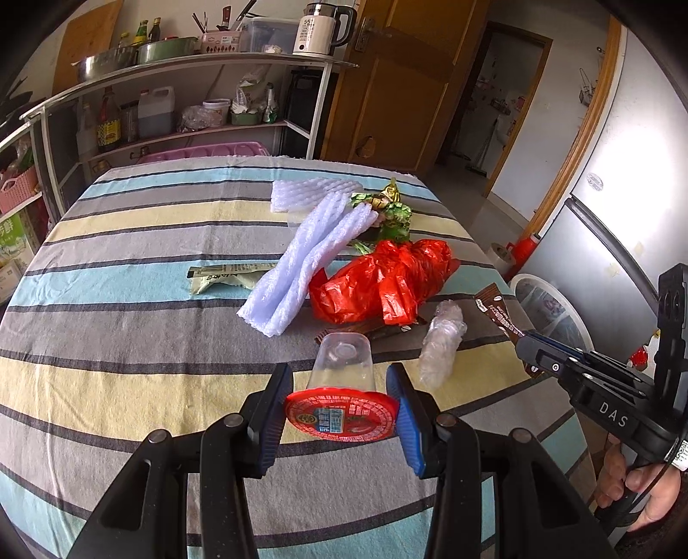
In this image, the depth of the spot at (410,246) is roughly 19.2 cm.
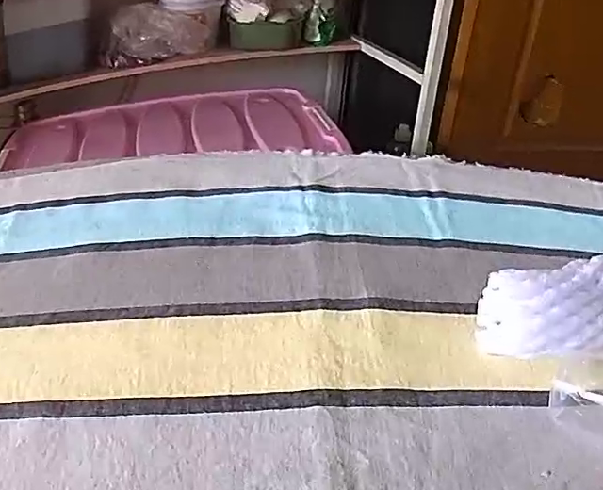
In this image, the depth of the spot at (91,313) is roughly 23.0 cm.
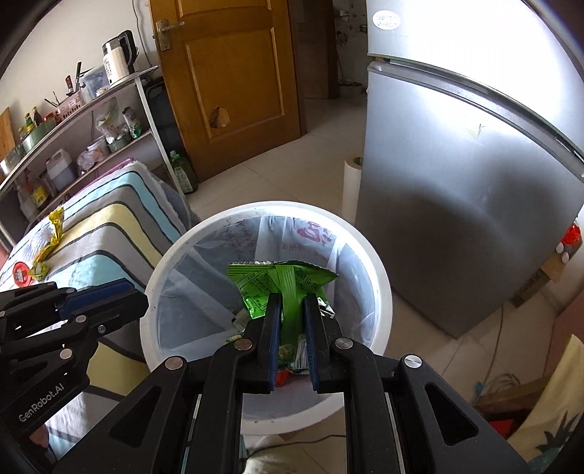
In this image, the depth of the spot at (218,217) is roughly 26.0 cm.
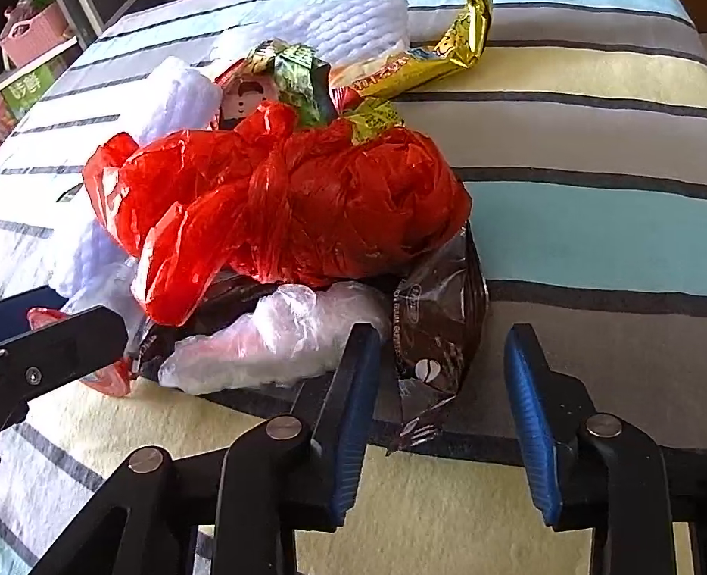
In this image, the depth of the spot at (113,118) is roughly 29.4 cm.
